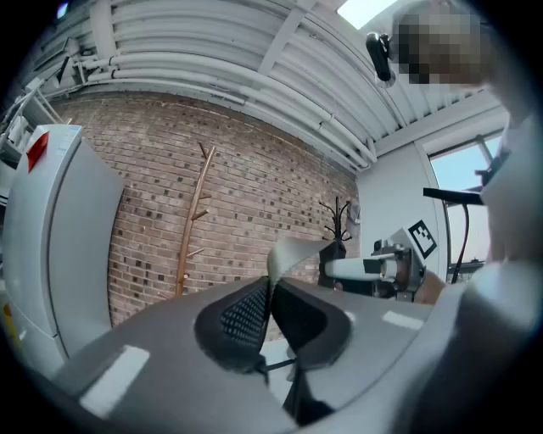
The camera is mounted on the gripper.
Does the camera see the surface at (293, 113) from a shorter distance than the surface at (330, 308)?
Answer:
no
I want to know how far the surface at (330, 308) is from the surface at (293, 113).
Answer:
approximately 1.482 m
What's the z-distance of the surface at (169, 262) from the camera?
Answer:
approximately 0.704 m
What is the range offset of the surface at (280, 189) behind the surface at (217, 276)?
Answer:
approximately 0.350 m
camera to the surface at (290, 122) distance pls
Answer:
approximately 1.206 m
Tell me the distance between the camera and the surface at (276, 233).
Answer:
approximately 1.086 m
